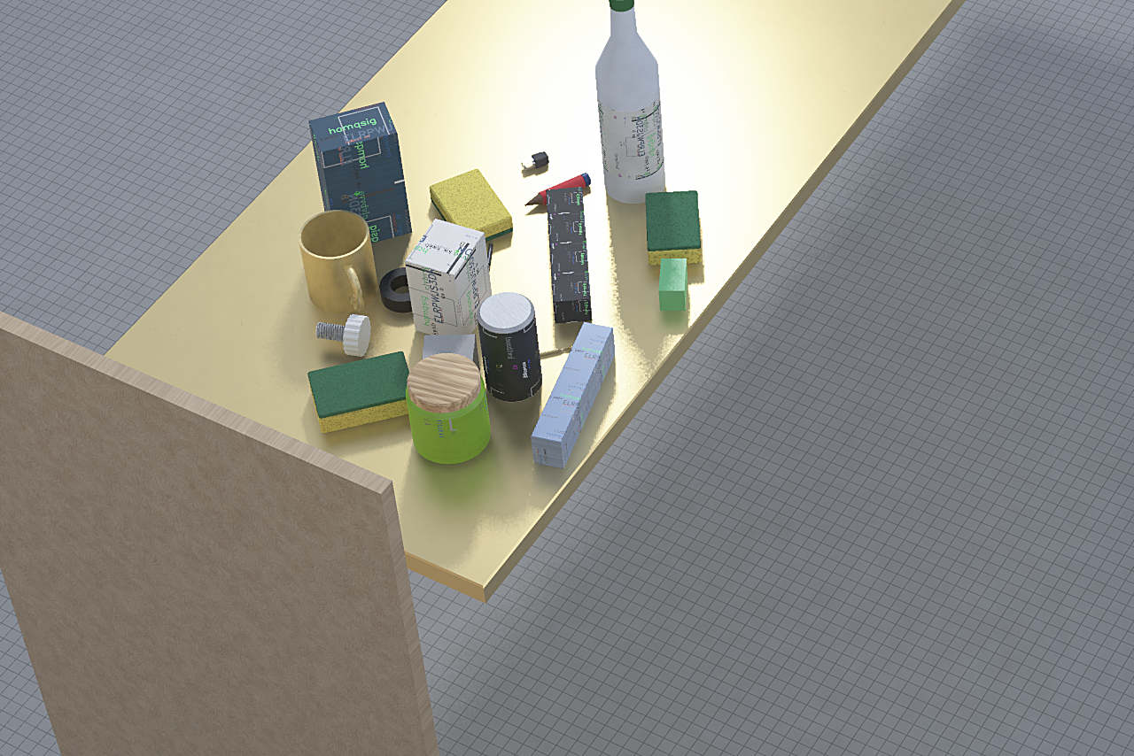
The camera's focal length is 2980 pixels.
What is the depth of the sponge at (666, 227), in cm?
361.0
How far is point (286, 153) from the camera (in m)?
5.05
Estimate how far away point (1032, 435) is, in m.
4.49
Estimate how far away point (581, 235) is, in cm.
356.4
